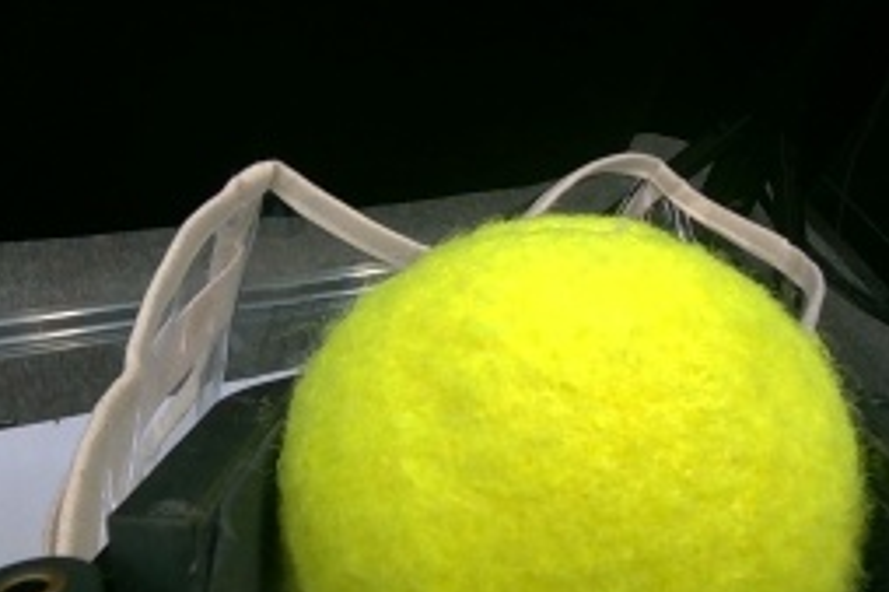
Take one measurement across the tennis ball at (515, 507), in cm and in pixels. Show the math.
True size ~ 6.0 cm
Endpoints: (281, 507), (862, 507)
Size in the image = 862 - 281 = 581 px
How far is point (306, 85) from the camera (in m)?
1.178
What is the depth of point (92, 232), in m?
1.270
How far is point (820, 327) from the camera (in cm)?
151.1
